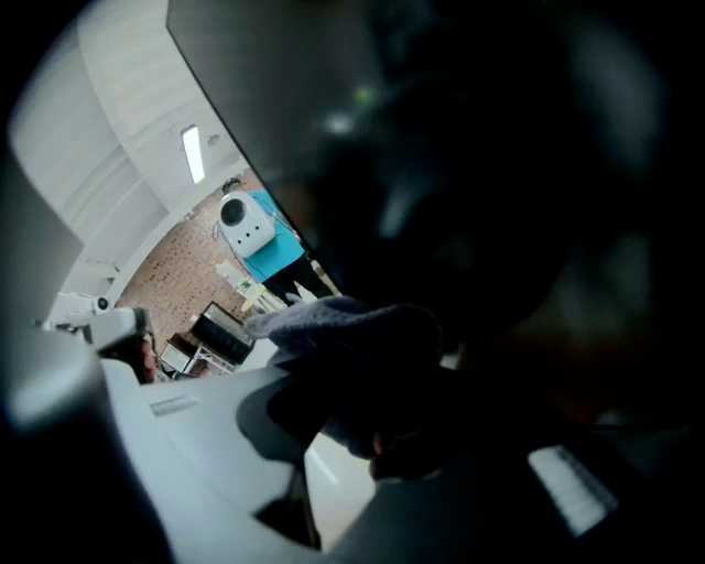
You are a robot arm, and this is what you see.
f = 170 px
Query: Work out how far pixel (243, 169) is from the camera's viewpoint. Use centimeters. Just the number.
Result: 263.6
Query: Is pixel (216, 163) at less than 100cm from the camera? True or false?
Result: false
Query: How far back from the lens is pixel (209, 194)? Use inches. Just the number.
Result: 91.1
